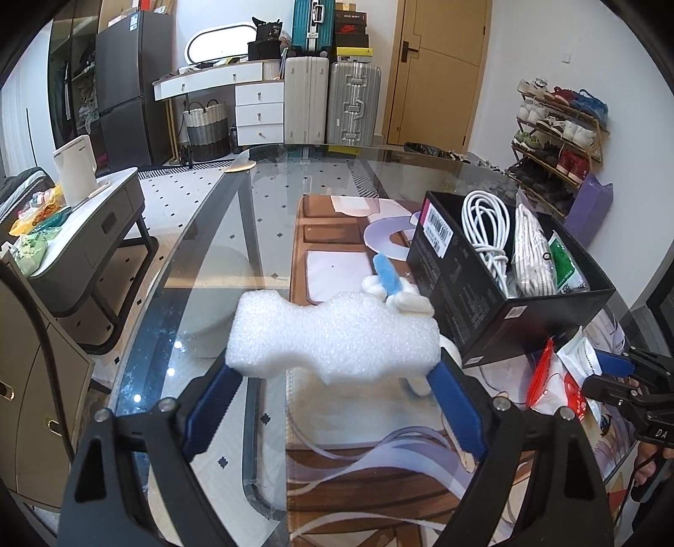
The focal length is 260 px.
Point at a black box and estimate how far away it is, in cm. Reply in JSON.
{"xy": [464, 295], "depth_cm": 14.4}
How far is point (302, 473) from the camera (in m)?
0.11
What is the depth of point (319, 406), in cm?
13.7
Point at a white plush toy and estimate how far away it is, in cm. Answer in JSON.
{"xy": [396, 290], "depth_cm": 16.9}
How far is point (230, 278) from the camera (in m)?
0.21
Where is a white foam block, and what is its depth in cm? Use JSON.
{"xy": [333, 337], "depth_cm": 10.1}
